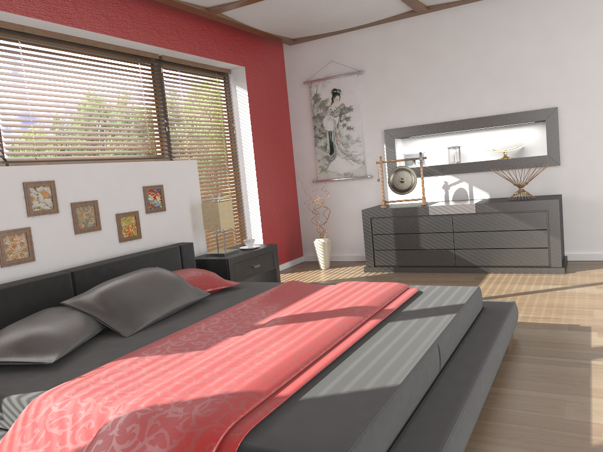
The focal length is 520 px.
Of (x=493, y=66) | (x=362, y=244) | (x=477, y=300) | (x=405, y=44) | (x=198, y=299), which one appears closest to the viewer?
(x=477, y=300)

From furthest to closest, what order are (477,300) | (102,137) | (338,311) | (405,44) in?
(405,44) → (102,137) → (477,300) → (338,311)

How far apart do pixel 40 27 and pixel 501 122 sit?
3.82 metres

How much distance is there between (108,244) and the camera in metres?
3.50

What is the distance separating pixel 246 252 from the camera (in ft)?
13.6

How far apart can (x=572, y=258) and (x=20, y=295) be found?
4.35 m

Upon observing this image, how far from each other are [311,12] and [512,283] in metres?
2.73

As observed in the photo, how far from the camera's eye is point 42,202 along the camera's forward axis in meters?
3.09

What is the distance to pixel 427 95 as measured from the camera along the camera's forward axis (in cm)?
511

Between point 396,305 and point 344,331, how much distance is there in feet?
1.56

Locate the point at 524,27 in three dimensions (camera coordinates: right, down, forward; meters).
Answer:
(1.98, -1.76, 4.63)

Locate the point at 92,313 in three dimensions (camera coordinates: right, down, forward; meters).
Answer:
(-1.03, 0.43, 2.57)

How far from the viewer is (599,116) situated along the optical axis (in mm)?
4445

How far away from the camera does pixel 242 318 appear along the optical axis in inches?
99.2

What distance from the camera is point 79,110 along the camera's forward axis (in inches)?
147

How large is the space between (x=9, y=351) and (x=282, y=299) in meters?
1.29

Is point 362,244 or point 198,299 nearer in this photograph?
point 198,299

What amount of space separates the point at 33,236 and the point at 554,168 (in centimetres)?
419

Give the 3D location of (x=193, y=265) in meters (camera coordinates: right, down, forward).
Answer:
(-0.82, 0.30, 3.95)

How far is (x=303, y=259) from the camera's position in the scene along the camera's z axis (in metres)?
6.00

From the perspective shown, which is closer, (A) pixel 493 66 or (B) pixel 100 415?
(B) pixel 100 415

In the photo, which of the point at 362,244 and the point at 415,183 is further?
the point at 362,244

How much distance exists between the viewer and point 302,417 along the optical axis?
1.49m
